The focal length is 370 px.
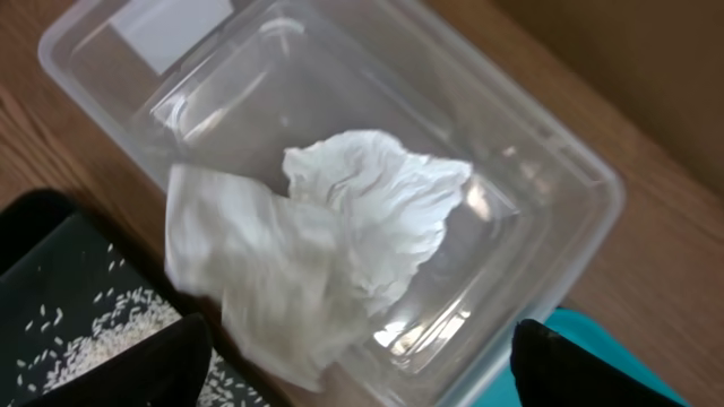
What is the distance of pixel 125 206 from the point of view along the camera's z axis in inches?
11.89

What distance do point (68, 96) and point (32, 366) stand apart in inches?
8.67

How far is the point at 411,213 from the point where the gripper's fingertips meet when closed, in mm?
197

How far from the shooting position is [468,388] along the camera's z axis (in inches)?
7.64

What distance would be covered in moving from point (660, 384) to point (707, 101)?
0.223 m

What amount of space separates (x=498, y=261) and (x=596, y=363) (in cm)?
25.0

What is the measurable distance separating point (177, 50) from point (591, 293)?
39.4 centimetres

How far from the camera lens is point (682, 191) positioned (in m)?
0.332

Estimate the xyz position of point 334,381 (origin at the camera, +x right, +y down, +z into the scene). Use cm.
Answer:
(-2.3, 13.8, 28.7)

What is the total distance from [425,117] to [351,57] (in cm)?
8.7

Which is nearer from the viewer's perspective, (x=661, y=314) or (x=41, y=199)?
(x=41, y=199)

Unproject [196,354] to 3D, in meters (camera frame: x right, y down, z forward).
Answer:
(-0.040, 0.036, 0.087)

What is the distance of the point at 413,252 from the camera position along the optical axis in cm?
28.6

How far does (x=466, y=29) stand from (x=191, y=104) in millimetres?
265

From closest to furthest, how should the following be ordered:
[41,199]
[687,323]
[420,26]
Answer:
1. [420,26]
2. [41,199]
3. [687,323]

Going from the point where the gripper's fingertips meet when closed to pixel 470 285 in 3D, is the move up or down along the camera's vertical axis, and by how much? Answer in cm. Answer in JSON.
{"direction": "down", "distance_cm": 3.3}

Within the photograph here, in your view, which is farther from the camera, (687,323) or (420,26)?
(687,323)

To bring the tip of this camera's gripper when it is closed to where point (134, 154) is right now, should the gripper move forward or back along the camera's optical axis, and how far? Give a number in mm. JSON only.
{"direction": "forward", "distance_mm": 112}

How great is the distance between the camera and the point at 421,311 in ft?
0.973

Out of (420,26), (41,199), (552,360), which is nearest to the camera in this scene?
(552,360)

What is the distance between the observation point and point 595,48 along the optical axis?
0.308 metres

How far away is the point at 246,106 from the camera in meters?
0.319

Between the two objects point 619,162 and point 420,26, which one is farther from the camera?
point 619,162

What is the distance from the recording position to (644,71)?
0.948ft

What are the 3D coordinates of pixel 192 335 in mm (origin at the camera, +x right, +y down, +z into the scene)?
(-40, 31, 86)

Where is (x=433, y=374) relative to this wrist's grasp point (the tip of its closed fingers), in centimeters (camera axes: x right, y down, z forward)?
(5.7, 10.1, 19.4)

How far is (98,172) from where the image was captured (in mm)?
306
